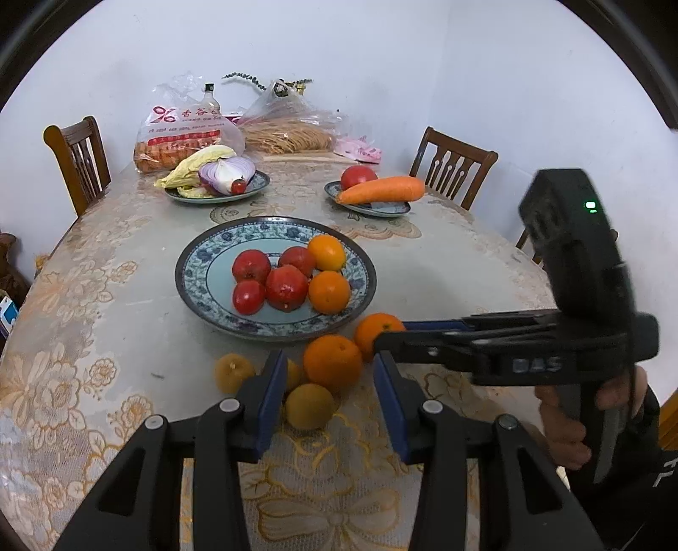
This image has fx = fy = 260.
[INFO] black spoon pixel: not found
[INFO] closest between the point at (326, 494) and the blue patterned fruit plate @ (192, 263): the point at (326, 494)
